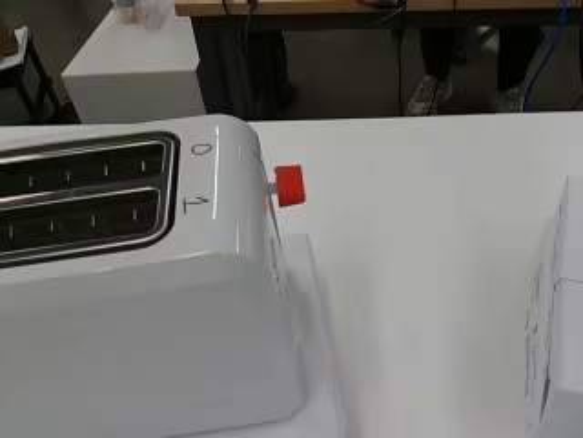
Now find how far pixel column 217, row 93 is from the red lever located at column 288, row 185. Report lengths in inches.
Around 46.2 in, point to point.

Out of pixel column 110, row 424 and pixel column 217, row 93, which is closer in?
Pretty sure it's pixel column 110, row 424.

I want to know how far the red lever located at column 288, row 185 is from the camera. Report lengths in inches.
Maybe 15.3 in.

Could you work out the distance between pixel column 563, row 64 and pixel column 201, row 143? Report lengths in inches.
81.0 in or so.

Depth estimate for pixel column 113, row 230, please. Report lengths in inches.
12.6 in from the camera.

